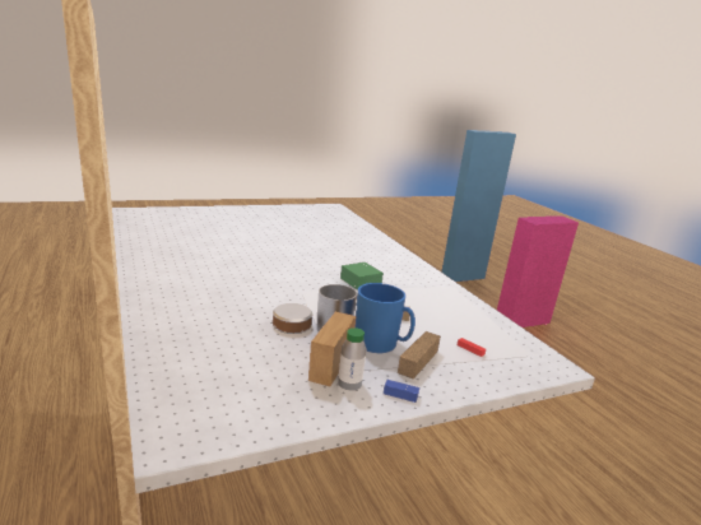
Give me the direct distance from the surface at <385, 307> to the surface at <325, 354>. 17 centimetres
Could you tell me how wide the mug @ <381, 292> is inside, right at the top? 9 centimetres
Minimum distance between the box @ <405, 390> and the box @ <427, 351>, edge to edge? 5 centimetres
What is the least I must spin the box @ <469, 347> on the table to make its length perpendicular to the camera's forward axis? 43°
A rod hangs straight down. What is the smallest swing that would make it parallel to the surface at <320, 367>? 0°
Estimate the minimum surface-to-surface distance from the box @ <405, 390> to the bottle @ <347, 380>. 4 centimetres
